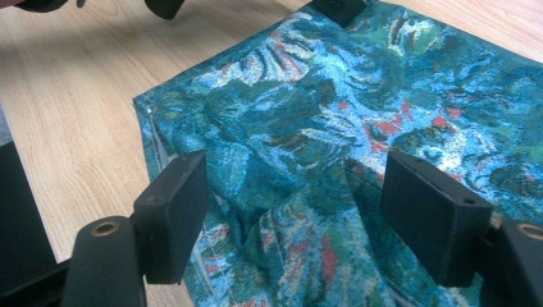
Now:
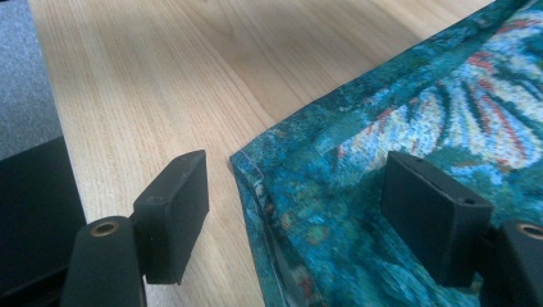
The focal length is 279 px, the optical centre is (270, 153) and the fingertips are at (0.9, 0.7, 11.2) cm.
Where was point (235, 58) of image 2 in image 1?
[135, 48]
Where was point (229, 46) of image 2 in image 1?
[132, 42]
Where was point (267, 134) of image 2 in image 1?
[159, 85]
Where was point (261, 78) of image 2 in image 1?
[153, 59]
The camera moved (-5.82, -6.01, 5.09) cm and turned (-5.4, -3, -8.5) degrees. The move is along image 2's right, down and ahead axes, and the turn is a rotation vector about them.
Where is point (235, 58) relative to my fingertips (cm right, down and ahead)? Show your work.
In image 1: (135, 48)
Lens distortion: small
With the camera's turn undone = (135, 48) rotated by (5.4, 3, 8.5) degrees = (166, 1)
Parallax in x = 166 - 235 = -69 px
Pixels from centre = 166 - 270 = -104 px
Depth = (focal length · move right - pixels from centre · move ahead) / parallax = (279 · (-5.82) - (-104) · 5.09) / (-69) = (-1623.78 - (-529.36)) / (-69) = -1094.42 / (-69) = 15.9 cm
Right of the camera = (x - centre x) · depth / focal length = (235 - 270) · 15.9 / 279 = -2.0 cm
Down from the camera = (y - centre y) · depth / focal length = (58 - 153) · 15.9 / 279 = -5.4 cm
Offset = (right, down, depth) - fingertips = (-2.0, -5.4, 15.9) - (0.9, 0.7, 11.2) = (-2.9, -6.1, 4.7) cm
Between the fingers? no
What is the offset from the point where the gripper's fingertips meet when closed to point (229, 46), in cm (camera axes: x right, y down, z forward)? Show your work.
In image 1: (132, 42)
Lens distortion: small
With the camera's turn undone = (132, 42) rotated by (5.4, 3, 8.5) degrees = (164, -6)
Parallax in x = 164 - 229 = -65 px
Pixels from centre = 164 - 270 = -106 px
Depth = (focal length · move right - pixels from centre · move ahead) / parallax = (279 · (-5.82) - (-106) · 5.09) / (-65) = (-1623.78 - (-539.54)) / (-65) = -1084.24 / (-65) = 16.7 cm
Right of the camera = (x - centre x) · depth / focal length = (229 - 270) · 16.7 / 279 = -2.5 cm
Down from the camera = (y - centre y) · depth / focal length = (46 - 153) · 16.7 / 279 = -6.4 cm
Offset = (right, down, depth) - fingertips = (-2.5, -6.4, 16.7) - (0.9, 0.7, 11.2) = (-3.4, -7.1, 5.5) cm
Between the fingers? no
